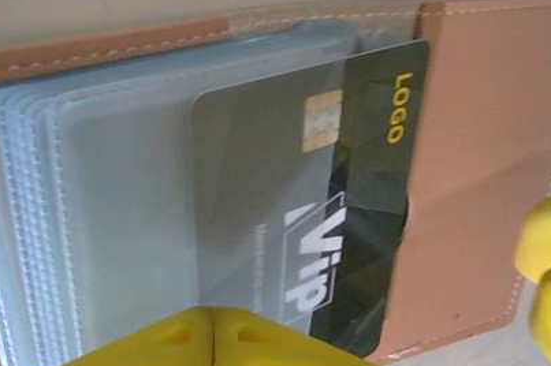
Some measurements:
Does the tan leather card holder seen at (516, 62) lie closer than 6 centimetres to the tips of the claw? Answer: nope
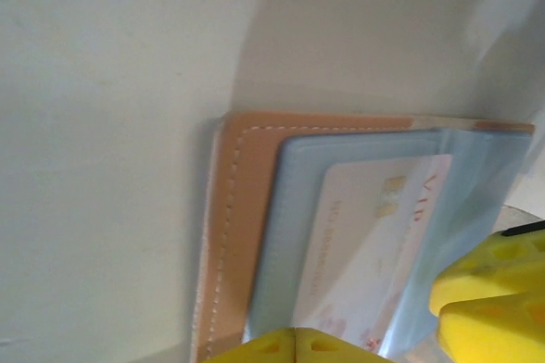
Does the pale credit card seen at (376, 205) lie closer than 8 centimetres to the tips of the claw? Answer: yep
